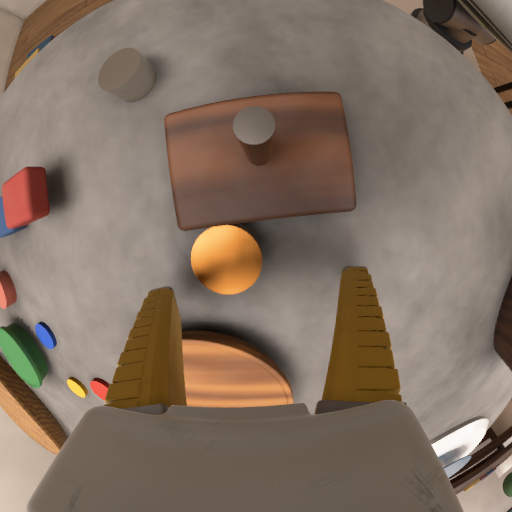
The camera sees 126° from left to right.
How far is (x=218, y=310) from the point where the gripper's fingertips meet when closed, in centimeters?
5.6

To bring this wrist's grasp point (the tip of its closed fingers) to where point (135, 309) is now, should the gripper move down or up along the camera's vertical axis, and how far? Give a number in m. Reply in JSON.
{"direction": "down", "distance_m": 0.026}

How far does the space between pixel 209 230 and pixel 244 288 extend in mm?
51

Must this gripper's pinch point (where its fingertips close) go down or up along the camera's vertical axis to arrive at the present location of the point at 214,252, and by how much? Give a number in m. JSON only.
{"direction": "up", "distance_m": 0.031}

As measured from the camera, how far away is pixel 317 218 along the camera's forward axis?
18.0 cm

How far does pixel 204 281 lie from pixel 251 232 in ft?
0.172

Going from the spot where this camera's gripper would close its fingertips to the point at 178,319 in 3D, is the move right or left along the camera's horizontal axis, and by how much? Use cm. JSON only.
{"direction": "left", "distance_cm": 5.4}

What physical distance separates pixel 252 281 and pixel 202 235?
0.166ft

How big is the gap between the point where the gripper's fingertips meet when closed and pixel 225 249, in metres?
0.040

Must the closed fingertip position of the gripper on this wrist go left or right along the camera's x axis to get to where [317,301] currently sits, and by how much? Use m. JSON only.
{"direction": "right", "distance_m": 0.054}

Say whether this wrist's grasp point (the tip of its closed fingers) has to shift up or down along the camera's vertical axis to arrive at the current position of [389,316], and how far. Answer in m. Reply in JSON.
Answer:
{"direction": "down", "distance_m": 0.032}

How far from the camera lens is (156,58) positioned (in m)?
0.145

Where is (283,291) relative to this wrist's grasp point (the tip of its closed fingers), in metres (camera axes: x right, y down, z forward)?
(0.023, 0.002, 0.031)

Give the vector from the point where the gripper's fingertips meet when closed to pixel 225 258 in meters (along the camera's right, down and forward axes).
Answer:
(-0.023, -0.026, 0.005)

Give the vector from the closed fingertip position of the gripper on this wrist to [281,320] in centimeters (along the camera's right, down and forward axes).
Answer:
(2.2, 3.0, 3.9)

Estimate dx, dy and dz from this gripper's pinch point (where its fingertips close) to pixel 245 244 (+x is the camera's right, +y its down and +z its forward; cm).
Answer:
(-0.9, -3.7, 0.1)

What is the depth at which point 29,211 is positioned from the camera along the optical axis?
0.133 meters

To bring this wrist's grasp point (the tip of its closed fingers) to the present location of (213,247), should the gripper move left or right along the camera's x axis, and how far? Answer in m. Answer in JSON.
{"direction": "left", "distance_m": 0.032}

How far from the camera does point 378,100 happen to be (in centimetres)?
14.9

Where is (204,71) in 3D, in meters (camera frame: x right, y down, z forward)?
(-0.043, -0.156, 0.150)
